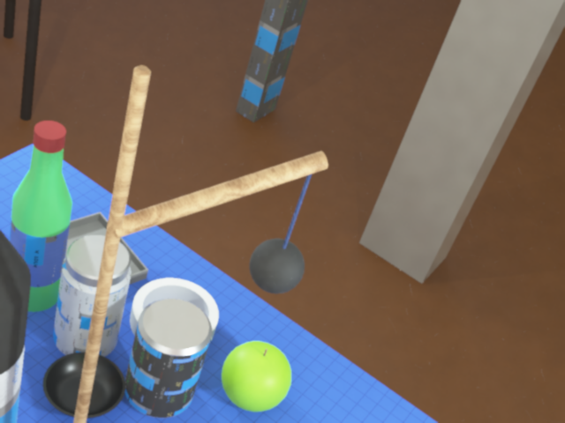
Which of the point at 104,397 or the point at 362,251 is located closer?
the point at 104,397

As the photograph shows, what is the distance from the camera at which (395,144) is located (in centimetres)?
262.8

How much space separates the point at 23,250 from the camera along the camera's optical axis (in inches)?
36.94

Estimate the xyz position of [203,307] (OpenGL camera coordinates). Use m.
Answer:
(-0.092, -0.111, -1.047)

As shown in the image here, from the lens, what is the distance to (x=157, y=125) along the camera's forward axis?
2407mm

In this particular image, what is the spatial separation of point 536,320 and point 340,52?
117.2 centimetres

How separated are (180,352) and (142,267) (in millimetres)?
229

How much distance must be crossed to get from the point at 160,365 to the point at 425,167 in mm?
1269

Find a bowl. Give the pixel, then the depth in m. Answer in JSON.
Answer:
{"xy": [68, 382], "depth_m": 0.934}

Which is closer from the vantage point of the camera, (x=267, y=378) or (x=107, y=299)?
(x=107, y=299)

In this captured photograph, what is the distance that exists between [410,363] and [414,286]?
0.249m

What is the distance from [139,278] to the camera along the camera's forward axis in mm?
1068

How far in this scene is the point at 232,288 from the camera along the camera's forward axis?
1101 millimetres

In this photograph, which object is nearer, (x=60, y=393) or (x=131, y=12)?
(x=60, y=393)

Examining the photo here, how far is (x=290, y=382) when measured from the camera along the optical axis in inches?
37.57

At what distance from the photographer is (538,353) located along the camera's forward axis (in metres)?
2.113

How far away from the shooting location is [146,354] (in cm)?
87.7

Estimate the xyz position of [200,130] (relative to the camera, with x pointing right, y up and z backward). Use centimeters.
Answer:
(-22.1, 21.9, -243.8)

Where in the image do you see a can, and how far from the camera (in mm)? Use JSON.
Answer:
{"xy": [167, 357], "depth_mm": 867}
